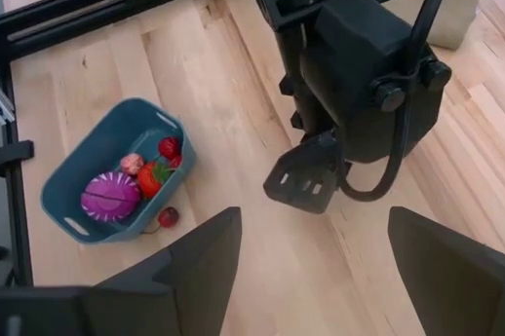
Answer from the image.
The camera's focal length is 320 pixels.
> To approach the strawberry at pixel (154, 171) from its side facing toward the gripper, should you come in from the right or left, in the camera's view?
Right
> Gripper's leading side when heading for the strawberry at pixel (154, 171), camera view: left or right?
Left
